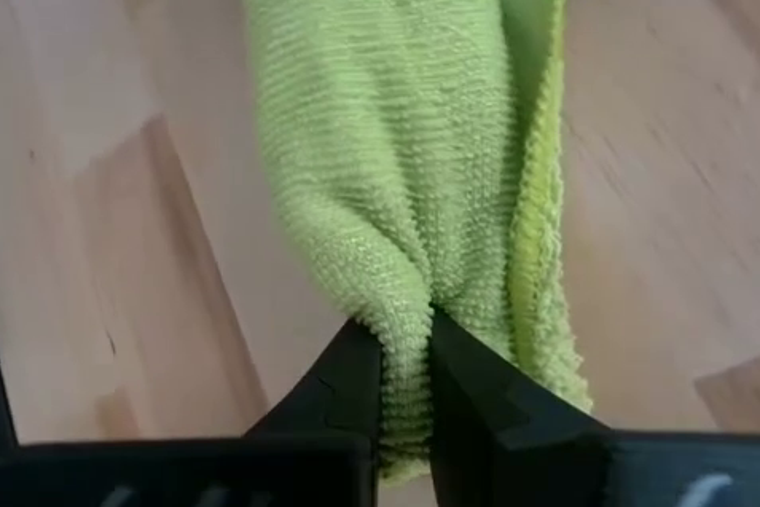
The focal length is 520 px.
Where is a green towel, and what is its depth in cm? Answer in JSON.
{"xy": [405, 43], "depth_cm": 10.8}
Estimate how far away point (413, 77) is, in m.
0.107
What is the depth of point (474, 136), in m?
0.105
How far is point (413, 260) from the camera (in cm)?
10.3
